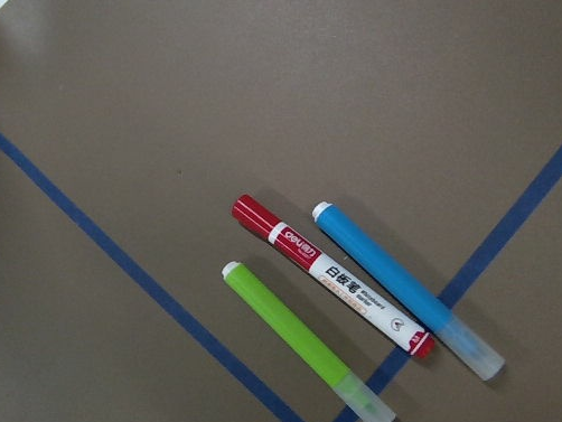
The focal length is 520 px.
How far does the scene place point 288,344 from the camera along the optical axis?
1.043ft

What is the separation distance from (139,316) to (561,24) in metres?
0.315

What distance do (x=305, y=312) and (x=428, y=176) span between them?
110 millimetres

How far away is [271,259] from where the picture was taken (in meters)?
0.328

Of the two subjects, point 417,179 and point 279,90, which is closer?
point 417,179

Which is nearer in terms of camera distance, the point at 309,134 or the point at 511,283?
the point at 511,283

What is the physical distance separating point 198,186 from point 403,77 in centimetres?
14.9

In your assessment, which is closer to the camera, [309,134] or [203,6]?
[309,134]

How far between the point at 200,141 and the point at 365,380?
186 mm

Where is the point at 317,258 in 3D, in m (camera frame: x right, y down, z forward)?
(0.021, 0.028, 0.304)

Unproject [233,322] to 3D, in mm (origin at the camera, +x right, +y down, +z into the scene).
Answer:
(-31, 72, 330)

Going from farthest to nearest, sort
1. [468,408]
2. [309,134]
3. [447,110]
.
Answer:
[309,134] → [447,110] → [468,408]

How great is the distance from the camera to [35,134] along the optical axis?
39.6cm

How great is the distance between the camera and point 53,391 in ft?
1.199

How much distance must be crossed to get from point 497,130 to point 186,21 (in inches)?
8.71

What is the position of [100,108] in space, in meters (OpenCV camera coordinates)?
(-0.134, -0.076, 0.381)

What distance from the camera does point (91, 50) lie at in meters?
0.389

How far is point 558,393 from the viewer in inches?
10.67

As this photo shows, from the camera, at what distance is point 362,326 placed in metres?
0.306

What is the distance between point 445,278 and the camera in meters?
0.295

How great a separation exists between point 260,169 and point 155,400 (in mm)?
168

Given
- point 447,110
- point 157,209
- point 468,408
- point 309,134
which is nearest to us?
point 468,408

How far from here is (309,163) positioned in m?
0.327
